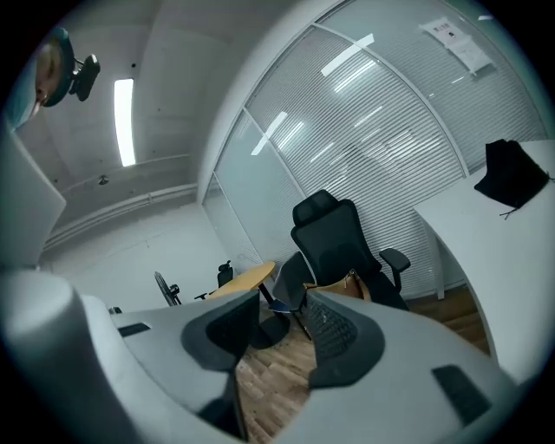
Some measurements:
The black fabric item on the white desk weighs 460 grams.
**Question:** 100 centimetres: is the bag at pixel (x=340, y=285) farther than that from the camera? (yes/no)
**Answer:** no

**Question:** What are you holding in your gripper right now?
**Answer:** I'm not holding anything; there is an empty gap between my jaws.

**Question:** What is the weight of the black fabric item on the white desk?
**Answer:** It weighs 460 grams.

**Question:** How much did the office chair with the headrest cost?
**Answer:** I can't tell from the photo.

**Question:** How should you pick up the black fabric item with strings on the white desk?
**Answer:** Pinch the fabric gently and lift it slowly, keeping its strings from snagging.

